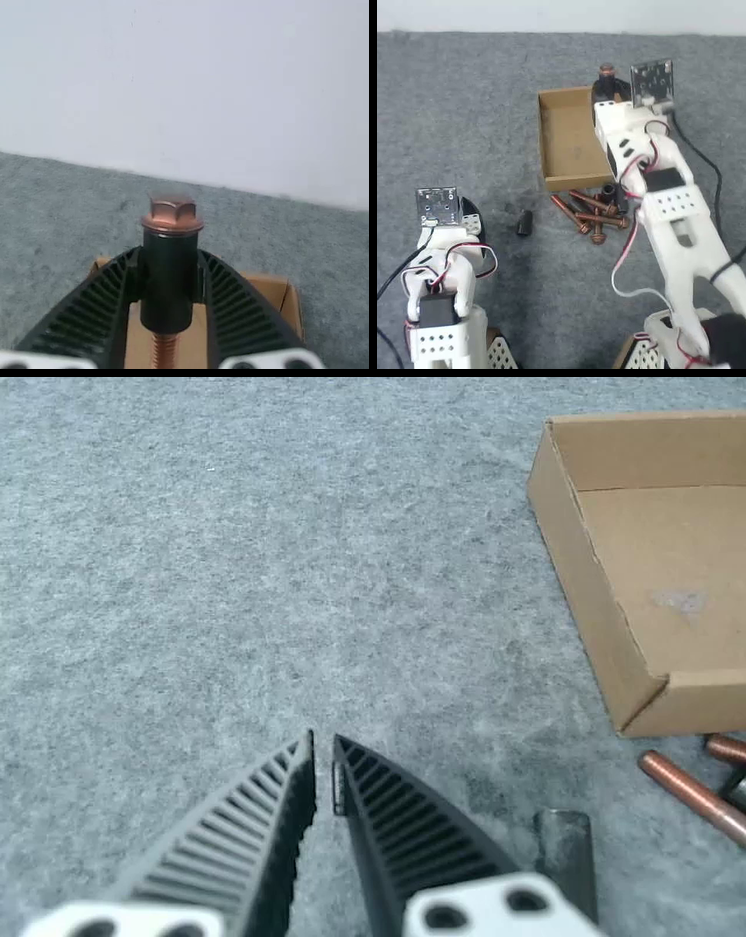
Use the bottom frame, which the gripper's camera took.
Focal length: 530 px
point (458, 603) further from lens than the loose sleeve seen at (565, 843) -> yes
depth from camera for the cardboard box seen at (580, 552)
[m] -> about 0.220 m
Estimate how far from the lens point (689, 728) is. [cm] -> about 19.7 cm
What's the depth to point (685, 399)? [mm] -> about 308 mm
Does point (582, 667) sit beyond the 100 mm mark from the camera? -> yes
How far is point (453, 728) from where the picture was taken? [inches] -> about 7.9 in
